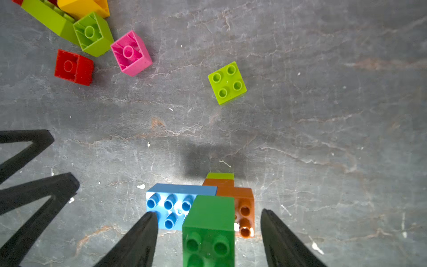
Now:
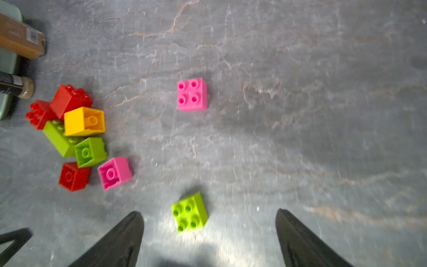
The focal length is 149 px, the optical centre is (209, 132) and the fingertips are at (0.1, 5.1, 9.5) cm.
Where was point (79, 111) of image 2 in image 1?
out of view
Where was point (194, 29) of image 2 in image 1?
out of view
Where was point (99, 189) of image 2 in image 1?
[107, 87]
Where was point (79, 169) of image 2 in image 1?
[82, 57]
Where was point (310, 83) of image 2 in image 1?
out of view
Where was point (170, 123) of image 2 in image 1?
out of view
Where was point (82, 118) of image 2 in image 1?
out of view
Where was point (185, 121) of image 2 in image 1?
out of view
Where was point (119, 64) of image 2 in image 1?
out of view
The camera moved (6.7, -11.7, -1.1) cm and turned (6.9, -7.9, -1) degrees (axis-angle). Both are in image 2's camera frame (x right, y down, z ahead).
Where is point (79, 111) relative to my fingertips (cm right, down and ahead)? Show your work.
In image 1: out of view, so can't triangulate
Estimated depth: about 21.0 cm
Right of the camera: about -18.3 cm
Down from the camera: about -2.8 cm
Offset = (right, down, depth) - fingertips = (-18.3, -2.8, 21.0) - (0.1, 5.1, 9.5) = (-18.4, -7.9, 11.5) cm
Would closing now pinch that exact spot? no
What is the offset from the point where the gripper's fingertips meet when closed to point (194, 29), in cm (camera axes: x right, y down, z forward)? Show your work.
In image 1: out of view, so can't triangulate
Estimated depth: about 19.9 cm
Right of the camera: about -2.0 cm
Down from the camera: about -12.8 cm
Offset = (right, down, depth) - fingertips = (-2.0, -12.8, 19.9) - (0.1, 5.1, 9.5) = (-2.1, -17.9, 10.4) cm
Would closing now pinch that exact spot? no
